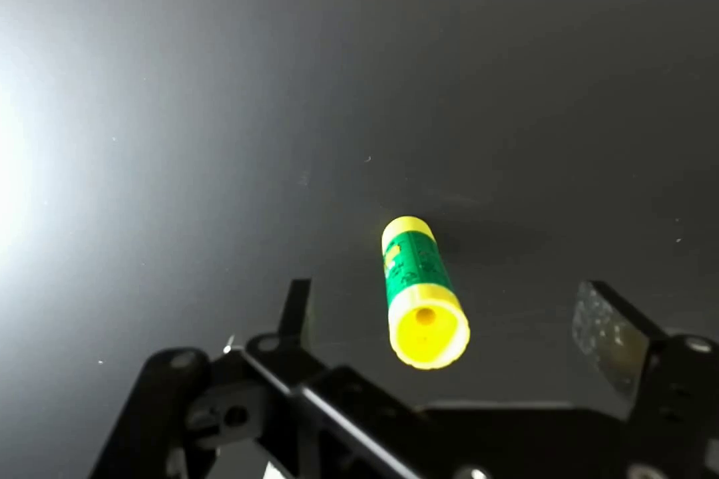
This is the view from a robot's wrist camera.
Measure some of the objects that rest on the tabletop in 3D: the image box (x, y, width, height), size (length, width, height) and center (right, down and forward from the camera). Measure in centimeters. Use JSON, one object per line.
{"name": "green yellow glue stick", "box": [381, 216, 89, 153], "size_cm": [3.5, 3.2, 10.7], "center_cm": [2.9, 1.9, 24.9]}

